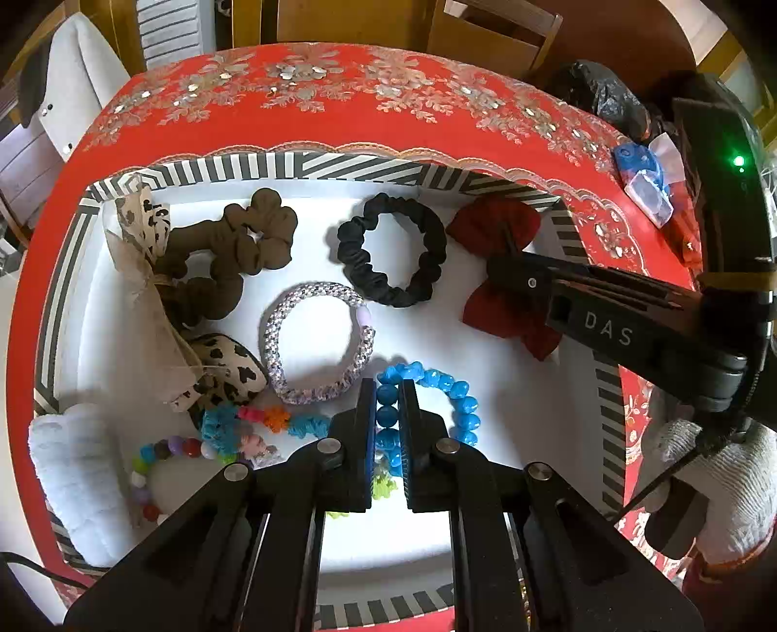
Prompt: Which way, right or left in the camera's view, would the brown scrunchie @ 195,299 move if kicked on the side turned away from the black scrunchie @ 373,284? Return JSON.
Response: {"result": "right"}

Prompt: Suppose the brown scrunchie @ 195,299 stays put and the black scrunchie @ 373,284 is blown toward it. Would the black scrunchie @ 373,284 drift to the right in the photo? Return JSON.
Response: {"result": "no"}

